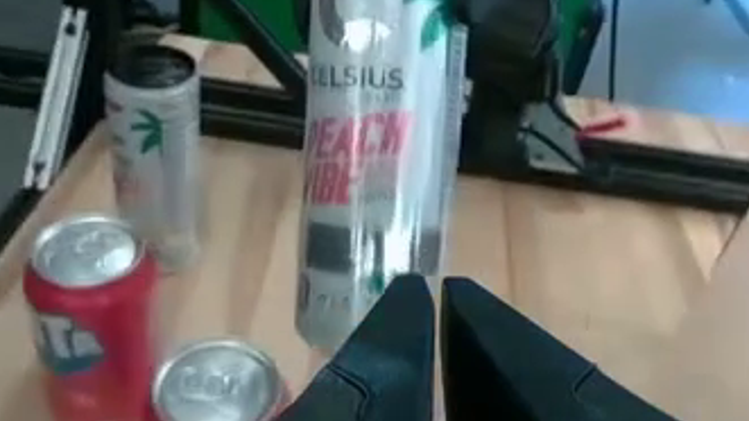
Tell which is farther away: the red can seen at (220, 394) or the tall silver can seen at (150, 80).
the tall silver can
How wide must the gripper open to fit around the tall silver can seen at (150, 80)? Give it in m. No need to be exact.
approximately 0.05 m
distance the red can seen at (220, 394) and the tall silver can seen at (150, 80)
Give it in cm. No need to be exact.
approximately 22 cm
